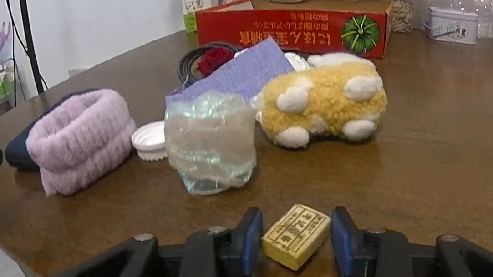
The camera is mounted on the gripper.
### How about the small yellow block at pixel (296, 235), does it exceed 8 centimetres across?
No.

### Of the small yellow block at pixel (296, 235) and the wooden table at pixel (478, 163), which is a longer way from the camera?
wooden table

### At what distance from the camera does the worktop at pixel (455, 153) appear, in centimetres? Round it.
25

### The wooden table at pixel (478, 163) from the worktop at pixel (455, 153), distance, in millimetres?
21

